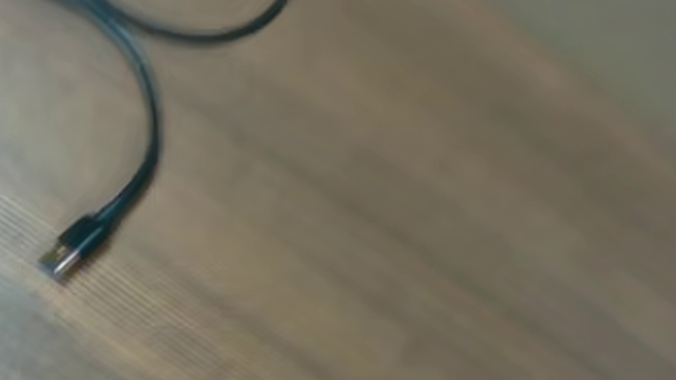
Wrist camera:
From where the picture was taken, the point at 489,106 is about 47.9 cm away.
Seen from the camera, the point at 80,270 lies at a depth of 29.2 cm.
The distance from the camera to the point at 132,5 comes out to 37.3 cm.
